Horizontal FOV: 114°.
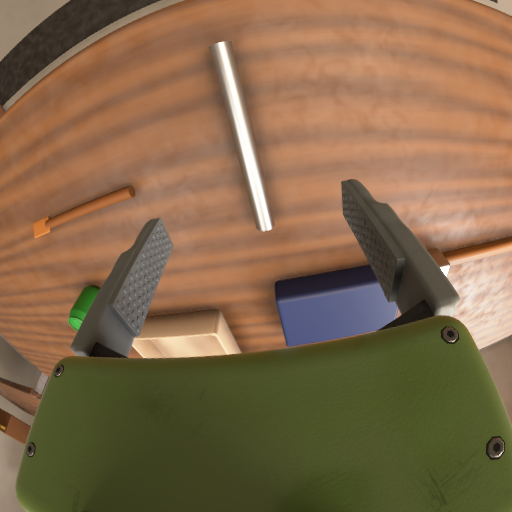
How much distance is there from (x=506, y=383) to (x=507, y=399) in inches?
8.65

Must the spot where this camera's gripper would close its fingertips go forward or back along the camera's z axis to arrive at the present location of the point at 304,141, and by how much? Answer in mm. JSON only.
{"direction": "forward", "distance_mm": 148}

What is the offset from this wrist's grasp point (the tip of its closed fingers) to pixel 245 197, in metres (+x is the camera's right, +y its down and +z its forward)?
(-0.011, -0.055, 0.196)

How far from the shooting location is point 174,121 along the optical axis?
275 mm

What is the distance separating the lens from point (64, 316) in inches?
20.49

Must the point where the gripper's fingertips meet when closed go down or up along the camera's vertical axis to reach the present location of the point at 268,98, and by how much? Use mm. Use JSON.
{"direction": "up", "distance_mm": 159}

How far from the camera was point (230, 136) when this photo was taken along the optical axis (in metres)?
0.289

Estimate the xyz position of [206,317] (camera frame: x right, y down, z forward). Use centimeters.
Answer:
(-9.1, 11.4, 46.0)

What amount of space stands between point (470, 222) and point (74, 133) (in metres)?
0.661

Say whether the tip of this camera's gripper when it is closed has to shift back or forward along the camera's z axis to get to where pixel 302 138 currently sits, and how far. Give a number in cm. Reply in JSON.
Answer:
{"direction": "forward", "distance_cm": 14.5}

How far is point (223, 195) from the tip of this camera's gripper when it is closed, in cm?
20.6

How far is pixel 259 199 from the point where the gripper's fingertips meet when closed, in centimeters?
17.6

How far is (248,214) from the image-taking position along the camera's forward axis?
0.356 meters

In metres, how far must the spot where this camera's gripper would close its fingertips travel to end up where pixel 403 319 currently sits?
0.102

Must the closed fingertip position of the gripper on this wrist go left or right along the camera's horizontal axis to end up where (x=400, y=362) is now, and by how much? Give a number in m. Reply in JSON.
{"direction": "right", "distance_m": 0.029}

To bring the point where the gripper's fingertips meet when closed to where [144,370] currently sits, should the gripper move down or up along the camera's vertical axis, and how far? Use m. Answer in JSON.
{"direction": "down", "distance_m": 0.049}

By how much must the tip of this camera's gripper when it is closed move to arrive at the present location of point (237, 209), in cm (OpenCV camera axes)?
(-2.3, -4.1, 20.7)

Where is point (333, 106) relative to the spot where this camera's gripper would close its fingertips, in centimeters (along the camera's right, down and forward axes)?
(9.6, -15.6, 11.9)

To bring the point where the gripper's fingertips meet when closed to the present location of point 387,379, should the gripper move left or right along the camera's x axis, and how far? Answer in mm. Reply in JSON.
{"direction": "right", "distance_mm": 26}

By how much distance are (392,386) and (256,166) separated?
285 mm
